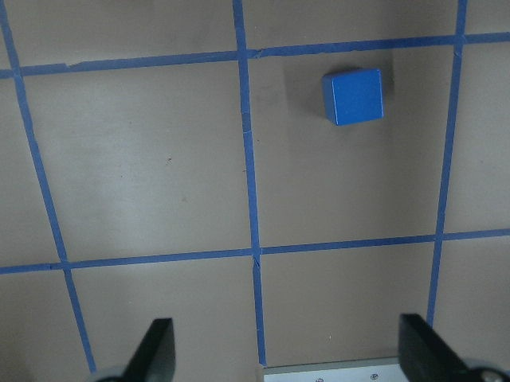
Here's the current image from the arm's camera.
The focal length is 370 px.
Right or left: which way to slide the gripper toward the blue block? Tell me briefly. Answer: Right, I think.
Distance from the jaw tips to the blue block along the approach axis? Tell me briefly. Answer: 222 millimetres from the fingertips.
